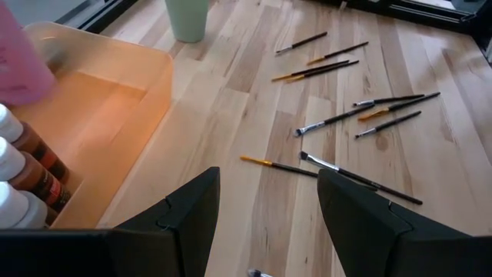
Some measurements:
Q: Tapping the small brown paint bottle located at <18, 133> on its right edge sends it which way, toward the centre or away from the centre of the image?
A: away from the centre
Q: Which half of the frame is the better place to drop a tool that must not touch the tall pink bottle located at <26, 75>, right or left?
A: right
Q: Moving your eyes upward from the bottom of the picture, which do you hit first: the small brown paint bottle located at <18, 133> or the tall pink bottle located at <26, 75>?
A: the small brown paint bottle
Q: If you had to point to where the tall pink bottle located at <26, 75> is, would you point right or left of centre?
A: left
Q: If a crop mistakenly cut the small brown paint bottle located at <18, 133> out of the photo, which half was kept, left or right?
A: right
